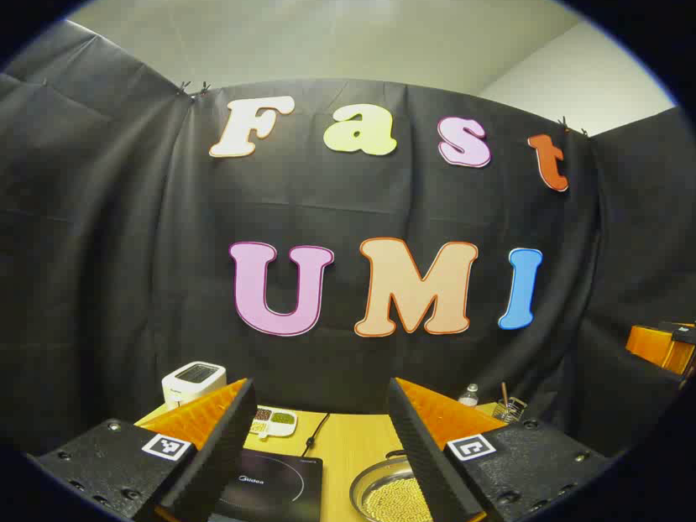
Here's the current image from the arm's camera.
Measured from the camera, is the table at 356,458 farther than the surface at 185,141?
No.
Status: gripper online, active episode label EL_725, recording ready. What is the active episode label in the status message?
The active episode label is EL_725.
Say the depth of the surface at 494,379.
71.5 cm.
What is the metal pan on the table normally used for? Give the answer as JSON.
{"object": "metal pan", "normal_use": "cooking food"}
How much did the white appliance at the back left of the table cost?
I can't tell its price from the photo.
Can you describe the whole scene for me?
A gripper with two black and orange jaws reaches toward a light wooden table that holds a black cooktop, a pan of small yellowish beans or grains, a white appliance and a divided white tray. Behind the table hangs a black cloth with large colorful letters on it. A pale wall or ceiling shows above the cloth.
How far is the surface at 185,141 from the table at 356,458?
117.0 cm.
